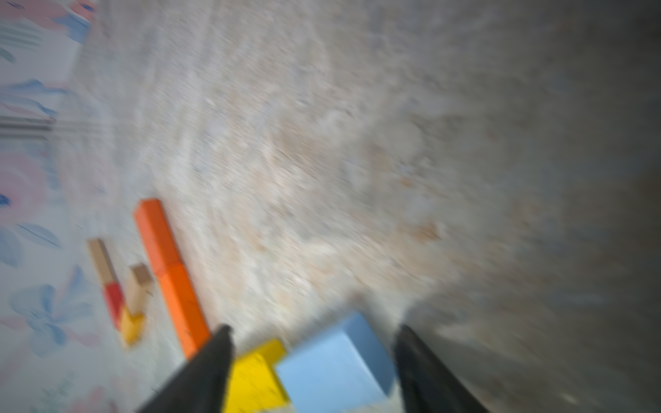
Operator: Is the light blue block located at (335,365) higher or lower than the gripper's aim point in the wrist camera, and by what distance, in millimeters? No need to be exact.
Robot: Down by 14 millimeters
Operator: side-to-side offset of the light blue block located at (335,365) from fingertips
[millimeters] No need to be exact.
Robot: Right by 8 millimeters
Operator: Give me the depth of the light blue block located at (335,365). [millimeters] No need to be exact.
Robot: 100 millimeters
